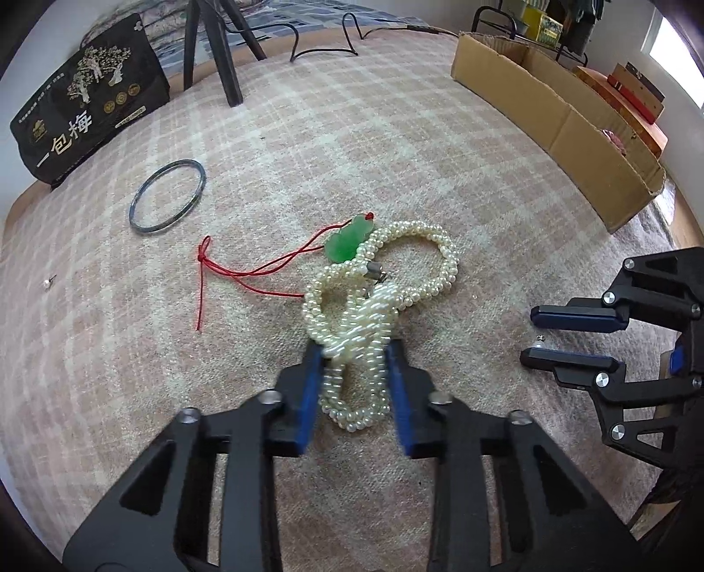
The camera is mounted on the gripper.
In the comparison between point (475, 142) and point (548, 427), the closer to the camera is point (548, 427).
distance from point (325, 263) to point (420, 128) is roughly 14.0 centimeters
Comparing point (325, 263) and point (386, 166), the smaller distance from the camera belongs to point (325, 263).
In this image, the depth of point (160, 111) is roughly 22.0 centimeters.
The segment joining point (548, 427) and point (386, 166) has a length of 18.6 centimeters.
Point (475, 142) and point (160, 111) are 34.7 centimeters apart.
